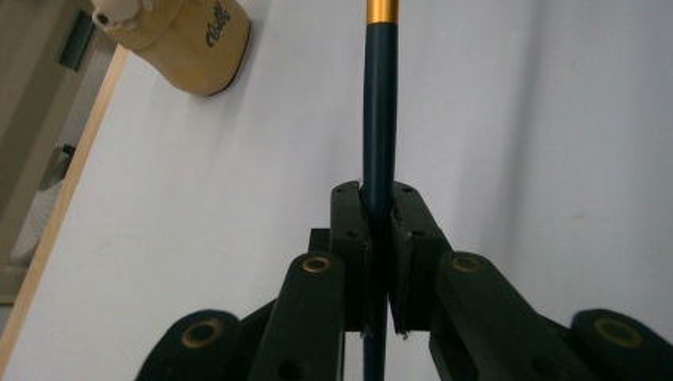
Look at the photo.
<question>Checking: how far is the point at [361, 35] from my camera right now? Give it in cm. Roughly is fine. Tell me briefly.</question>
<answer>Roughly 22 cm.</answer>
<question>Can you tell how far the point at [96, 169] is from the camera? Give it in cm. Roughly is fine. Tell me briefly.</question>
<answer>Maybe 35 cm.</answer>
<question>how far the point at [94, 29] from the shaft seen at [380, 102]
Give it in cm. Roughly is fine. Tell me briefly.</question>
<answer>164 cm</answer>
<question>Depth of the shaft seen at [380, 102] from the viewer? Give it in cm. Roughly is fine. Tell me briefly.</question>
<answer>Maybe 8 cm.</answer>
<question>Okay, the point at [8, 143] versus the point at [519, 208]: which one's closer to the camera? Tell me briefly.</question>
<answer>The point at [519, 208], it seems.</answer>
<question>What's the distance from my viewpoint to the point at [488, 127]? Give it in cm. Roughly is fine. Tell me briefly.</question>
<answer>Around 16 cm.</answer>
